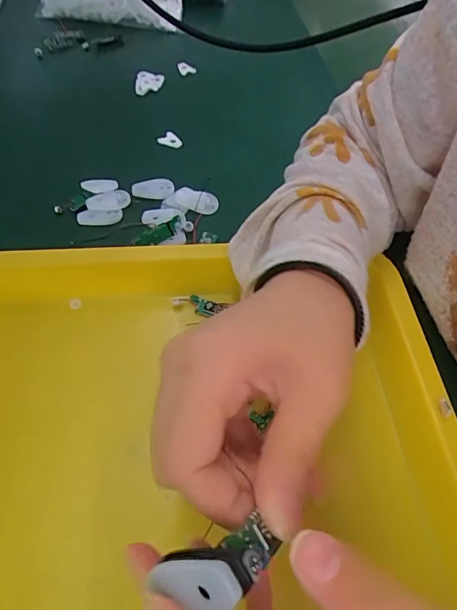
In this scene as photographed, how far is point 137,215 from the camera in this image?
1.217 ft

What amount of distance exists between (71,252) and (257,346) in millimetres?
201

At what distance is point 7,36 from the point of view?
559 mm

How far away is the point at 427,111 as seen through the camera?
23.9cm

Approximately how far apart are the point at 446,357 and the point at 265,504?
20.0cm

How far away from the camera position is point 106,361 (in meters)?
0.30

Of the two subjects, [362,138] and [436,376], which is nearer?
[436,376]

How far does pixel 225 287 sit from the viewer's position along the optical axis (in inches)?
12.59

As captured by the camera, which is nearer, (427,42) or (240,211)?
(427,42)

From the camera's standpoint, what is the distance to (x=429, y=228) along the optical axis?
27.0 cm

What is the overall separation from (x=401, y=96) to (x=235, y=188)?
0.49 m

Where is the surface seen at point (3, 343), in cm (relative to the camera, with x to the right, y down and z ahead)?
(-15.1, 2.6, 29.8)

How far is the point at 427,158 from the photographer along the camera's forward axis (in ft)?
0.84

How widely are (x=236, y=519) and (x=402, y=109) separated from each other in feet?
0.76

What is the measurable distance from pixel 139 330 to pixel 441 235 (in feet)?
0.67

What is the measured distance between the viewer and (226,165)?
2.255 feet

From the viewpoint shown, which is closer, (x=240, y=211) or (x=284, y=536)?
(x=284, y=536)

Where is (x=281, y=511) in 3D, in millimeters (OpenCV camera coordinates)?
(17, 66, 142)

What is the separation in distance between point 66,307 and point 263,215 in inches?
5.94

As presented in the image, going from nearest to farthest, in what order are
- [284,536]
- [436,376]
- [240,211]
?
[284,536]
[436,376]
[240,211]

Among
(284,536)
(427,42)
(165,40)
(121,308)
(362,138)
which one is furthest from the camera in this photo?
(165,40)

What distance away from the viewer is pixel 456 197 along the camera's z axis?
243 millimetres

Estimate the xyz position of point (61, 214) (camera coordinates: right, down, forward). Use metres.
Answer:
(-0.141, -0.076, 0.376)
